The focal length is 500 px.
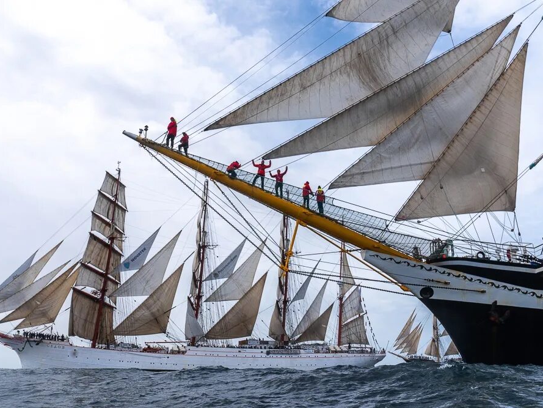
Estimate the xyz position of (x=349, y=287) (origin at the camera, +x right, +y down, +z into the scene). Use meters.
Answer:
(8.82, 9.52, 56.59)

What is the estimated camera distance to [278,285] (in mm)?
50645

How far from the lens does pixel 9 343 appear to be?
137 feet

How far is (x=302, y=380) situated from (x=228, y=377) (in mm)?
6754

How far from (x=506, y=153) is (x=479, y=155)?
1223 millimetres

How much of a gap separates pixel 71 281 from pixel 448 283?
35595mm

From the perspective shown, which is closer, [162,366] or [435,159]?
[435,159]

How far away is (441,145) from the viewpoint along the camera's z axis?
21.3m

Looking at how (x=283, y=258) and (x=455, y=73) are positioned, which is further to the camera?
(x=283, y=258)

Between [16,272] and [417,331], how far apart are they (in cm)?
4723

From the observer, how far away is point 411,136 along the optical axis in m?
20.7

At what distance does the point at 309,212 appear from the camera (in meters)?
20.4

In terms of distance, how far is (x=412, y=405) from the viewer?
39.3 ft

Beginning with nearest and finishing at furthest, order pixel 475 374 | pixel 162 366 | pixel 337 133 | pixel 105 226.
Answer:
pixel 475 374
pixel 337 133
pixel 162 366
pixel 105 226

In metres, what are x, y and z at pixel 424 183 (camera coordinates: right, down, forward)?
(6.22, -0.82, 20.25)

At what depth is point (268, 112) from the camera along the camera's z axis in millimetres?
20282

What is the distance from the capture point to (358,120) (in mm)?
21253

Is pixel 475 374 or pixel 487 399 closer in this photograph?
pixel 487 399

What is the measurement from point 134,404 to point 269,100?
12326mm

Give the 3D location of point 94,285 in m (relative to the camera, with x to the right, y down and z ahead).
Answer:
(-16.70, 7.74, 46.63)

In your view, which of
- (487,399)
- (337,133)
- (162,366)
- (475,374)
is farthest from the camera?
(162,366)

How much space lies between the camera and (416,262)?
19252mm

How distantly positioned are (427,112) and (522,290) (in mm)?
8162
